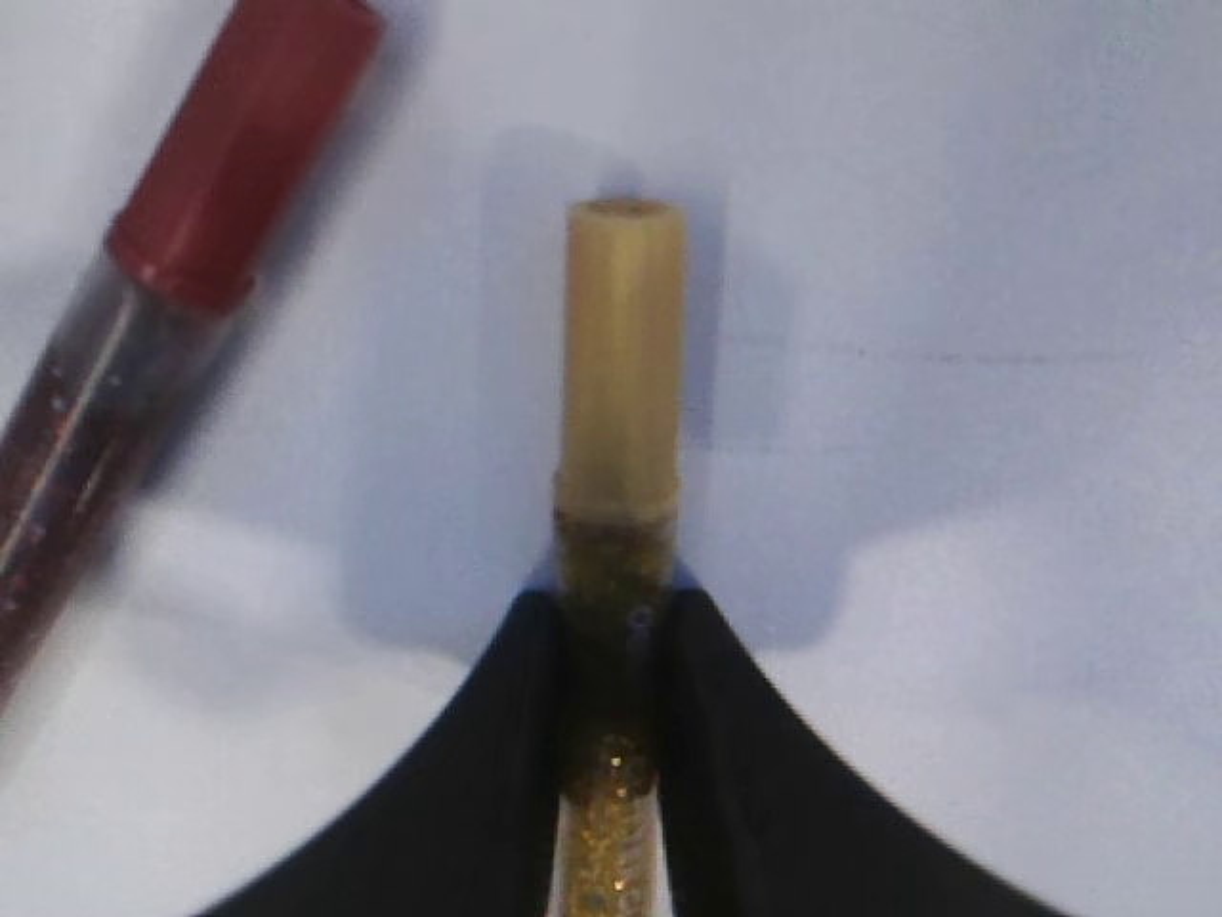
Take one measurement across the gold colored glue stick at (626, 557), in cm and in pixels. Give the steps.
Real size ≈ 1.3 cm
Edges: (559, 556), (672, 559)
Size in pixels = √((672 - 559)² + (559 - 556)²) = 113 px
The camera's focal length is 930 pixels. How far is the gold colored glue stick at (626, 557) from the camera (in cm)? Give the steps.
Depth = focal length · real size / size in pixels = 930 · 1.3 / 113 = 10.7 cm
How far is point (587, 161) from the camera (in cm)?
9.6
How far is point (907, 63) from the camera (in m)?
0.09
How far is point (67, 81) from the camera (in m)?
0.09
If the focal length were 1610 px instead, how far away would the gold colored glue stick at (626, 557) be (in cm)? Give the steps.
Depth = focal length · real size / size in pixels = 1610 · 1.3 / 113 = 18.5 cm
